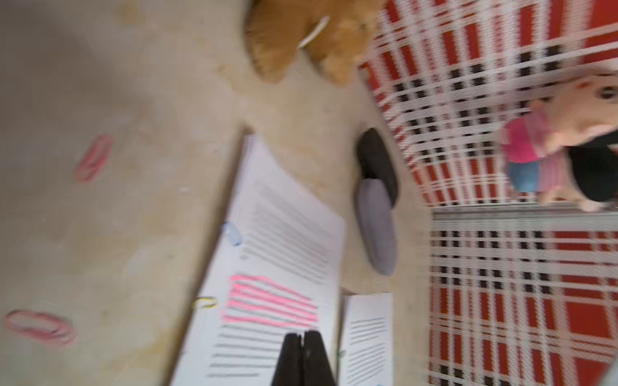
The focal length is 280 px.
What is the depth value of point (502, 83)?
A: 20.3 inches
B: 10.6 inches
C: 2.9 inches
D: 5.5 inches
A

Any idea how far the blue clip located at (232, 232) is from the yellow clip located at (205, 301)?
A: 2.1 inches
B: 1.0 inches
A

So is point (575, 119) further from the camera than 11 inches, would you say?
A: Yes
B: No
A

